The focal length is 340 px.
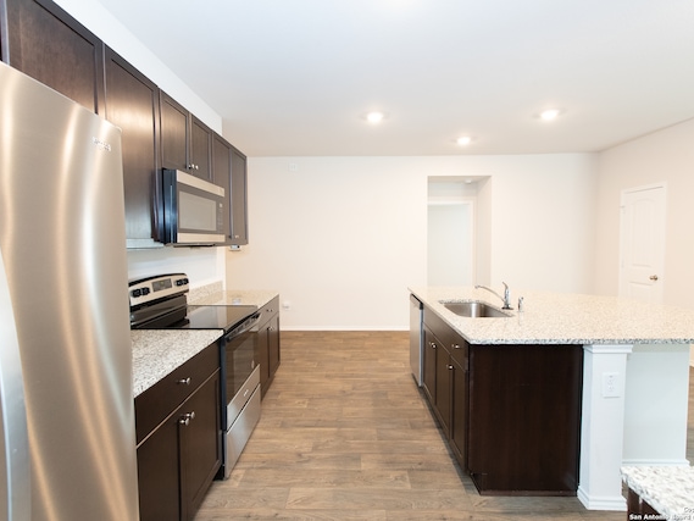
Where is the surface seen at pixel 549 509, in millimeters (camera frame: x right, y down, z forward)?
(1025, 1262, 1734)

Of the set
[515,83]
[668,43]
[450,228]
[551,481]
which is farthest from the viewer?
[450,228]

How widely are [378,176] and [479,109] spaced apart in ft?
6.59

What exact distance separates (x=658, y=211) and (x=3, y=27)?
5.59 metres

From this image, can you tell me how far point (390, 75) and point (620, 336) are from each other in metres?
2.23

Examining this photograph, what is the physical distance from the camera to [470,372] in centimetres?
180

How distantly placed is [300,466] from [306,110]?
2.96m

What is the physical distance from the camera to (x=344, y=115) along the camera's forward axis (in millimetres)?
3396

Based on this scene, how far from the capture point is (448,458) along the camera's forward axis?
2149 millimetres

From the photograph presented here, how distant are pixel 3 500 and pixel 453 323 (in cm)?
186

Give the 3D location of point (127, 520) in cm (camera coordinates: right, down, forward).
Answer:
(-62, 73, 95)

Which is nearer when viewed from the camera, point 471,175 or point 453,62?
point 453,62

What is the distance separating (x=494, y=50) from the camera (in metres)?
2.27

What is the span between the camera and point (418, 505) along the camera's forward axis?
5.79 feet

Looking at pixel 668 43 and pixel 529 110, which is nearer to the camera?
pixel 668 43

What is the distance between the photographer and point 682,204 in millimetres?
3722

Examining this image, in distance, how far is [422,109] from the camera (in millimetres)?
3253

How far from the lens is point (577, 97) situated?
302cm

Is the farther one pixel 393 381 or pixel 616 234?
pixel 616 234

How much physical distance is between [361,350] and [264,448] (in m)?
2.13

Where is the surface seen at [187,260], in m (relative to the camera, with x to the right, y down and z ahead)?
(-1.34, 0.00, 2.83)

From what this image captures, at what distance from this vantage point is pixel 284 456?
2162mm

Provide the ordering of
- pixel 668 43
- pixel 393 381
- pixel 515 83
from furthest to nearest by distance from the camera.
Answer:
pixel 393 381, pixel 515 83, pixel 668 43
